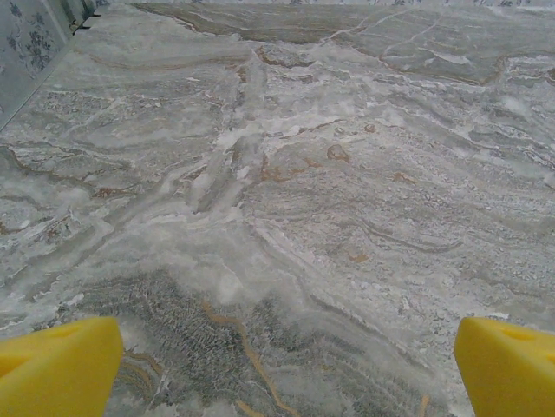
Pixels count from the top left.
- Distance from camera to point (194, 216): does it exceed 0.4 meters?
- no
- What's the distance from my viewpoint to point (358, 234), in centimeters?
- roughly 18.0 centimeters
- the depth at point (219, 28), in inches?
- roughly 12.8 inches
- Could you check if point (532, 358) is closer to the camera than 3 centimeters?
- no
